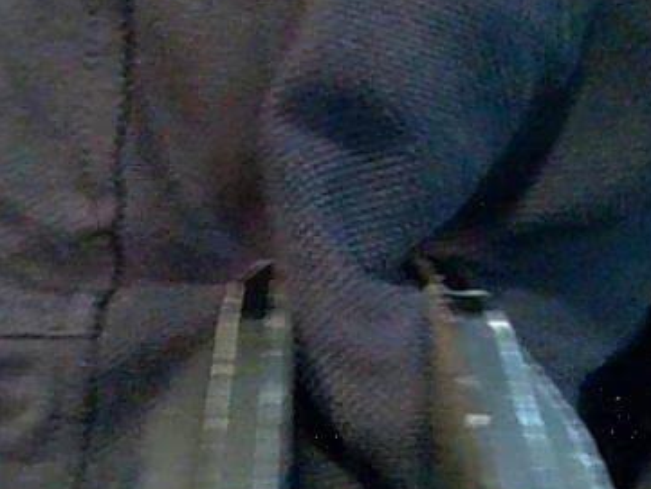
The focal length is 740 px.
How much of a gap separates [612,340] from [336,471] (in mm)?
46

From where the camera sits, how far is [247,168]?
3.50 inches

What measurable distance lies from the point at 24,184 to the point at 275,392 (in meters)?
0.050

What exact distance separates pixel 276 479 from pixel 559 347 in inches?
2.02

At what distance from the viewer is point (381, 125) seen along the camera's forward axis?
7.5 centimetres

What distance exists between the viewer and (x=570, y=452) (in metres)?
0.065

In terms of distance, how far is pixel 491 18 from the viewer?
7.6cm

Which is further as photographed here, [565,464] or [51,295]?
[51,295]

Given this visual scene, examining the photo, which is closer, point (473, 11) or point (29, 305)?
point (473, 11)

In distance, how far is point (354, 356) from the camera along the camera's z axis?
7.8 centimetres

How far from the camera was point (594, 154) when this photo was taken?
0.296 ft

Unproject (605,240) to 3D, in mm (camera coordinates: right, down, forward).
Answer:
(37, -1, 100)

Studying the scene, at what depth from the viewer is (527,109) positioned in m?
0.086

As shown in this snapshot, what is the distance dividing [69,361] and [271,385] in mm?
43

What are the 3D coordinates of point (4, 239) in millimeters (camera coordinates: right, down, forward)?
(-45, -1, 102)

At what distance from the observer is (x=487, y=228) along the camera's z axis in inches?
3.71

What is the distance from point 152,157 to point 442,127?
0.127ft

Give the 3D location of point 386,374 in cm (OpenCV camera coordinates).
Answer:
(0.6, 1.3, 7.8)

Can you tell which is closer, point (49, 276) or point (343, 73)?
point (343, 73)

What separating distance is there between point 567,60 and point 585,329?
0.038 m

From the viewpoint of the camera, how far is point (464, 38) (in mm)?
75
